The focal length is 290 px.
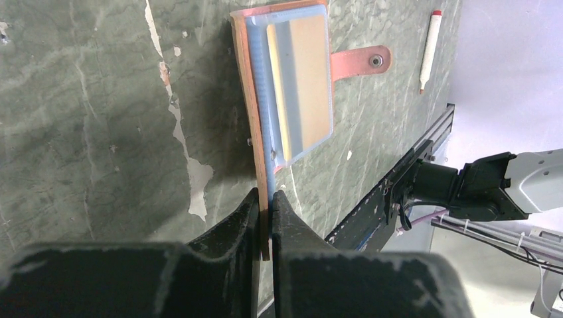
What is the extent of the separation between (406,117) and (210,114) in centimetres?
33.8

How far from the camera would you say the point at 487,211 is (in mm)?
371

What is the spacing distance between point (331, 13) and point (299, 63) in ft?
0.249

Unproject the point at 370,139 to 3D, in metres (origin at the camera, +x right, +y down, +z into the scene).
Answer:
(0.101, -0.024, 0.324)

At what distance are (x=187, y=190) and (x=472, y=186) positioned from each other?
0.387 meters

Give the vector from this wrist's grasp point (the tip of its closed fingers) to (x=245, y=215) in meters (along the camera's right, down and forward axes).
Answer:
(-0.007, 0.003, -0.044)

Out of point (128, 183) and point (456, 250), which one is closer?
point (128, 183)

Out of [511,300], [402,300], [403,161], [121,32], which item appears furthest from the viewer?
[511,300]

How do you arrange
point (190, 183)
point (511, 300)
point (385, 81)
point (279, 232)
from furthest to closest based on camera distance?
point (511, 300) > point (385, 81) > point (190, 183) > point (279, 232)

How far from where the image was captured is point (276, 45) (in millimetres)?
152

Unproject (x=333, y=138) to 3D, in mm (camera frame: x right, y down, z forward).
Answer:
(48, -21, 260)

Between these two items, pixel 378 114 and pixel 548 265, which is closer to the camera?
pixel 378 114

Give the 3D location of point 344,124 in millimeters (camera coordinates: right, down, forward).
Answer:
(60, -35, 271)

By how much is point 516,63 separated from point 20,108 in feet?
2.397

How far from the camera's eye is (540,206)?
0.341 m

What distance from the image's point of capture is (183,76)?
13.7cm

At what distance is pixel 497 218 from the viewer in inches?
14.78

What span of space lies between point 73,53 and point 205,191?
0.292 ft

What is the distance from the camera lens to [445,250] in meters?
0.806

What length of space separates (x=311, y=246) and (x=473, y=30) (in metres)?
0.687

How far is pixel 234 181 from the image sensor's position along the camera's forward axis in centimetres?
17.8

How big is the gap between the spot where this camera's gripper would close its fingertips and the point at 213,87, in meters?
0.063

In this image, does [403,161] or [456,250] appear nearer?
[403,161]

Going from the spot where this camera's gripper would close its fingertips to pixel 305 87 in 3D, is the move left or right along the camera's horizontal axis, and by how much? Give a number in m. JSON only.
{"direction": "right", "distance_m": 0.022}

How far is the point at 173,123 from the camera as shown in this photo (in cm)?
13.9

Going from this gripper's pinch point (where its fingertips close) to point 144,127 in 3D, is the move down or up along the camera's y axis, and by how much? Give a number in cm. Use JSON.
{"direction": "up", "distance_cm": 3.2}

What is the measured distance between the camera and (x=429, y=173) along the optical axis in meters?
0.437
